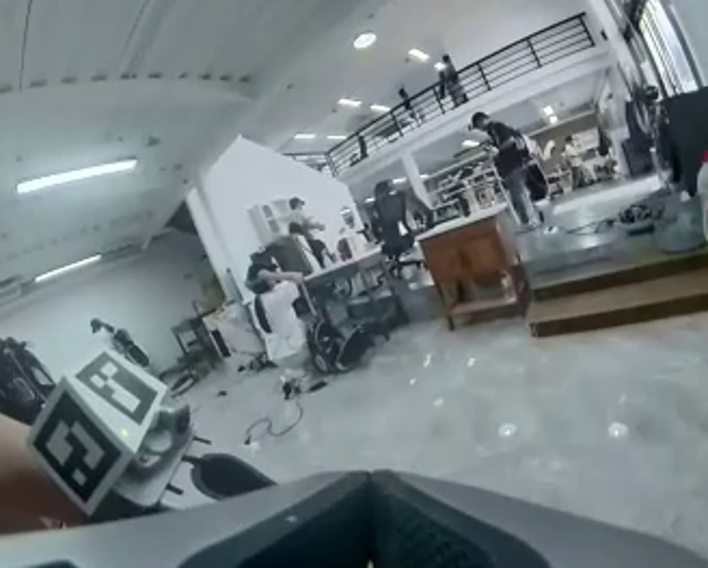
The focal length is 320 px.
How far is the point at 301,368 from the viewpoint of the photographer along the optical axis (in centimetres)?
267.9

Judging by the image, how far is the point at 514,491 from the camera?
0.869 metres

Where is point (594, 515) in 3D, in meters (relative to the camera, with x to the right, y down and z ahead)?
(0.669, 0.636, 0.643)

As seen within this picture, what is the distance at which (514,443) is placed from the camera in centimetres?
107.9

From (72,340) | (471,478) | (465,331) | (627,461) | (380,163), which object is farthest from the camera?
(380,163)

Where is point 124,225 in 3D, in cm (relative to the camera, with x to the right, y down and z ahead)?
(-384.6, -102.2, 484.6)

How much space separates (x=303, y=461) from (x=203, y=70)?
3.311 meters

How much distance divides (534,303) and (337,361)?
150.1 cm

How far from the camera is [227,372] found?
4.274 meters

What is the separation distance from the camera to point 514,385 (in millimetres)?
1437

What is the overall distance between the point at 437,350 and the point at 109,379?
7.297 ft

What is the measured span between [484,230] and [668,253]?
1196mm

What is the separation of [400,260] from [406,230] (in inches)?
17.22

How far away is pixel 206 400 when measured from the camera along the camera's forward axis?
3.389m

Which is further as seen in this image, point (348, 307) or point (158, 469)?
point (348, 307)

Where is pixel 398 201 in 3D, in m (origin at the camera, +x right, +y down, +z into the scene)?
(0.532, -1.002, 3.887)

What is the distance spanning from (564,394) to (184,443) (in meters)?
1.473

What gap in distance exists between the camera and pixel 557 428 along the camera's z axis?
3.396 ft

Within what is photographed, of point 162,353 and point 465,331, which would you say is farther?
point 162,353

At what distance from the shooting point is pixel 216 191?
4683 mm

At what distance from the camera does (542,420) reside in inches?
44.17

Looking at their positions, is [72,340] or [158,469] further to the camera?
[72,340]

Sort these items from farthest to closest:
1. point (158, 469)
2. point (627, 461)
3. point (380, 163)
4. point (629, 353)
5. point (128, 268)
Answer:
point (380, 163), point (128, 268), point (629, 353), point (627, 461), point (158, 469)
